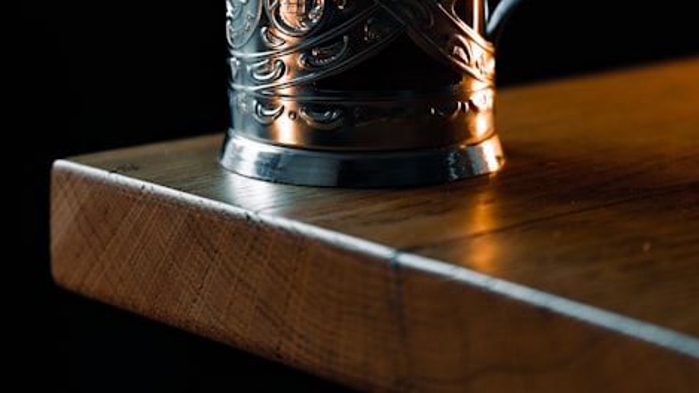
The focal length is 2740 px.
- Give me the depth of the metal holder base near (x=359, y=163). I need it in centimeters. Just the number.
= 69.0
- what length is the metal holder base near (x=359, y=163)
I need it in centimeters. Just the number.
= 7.1
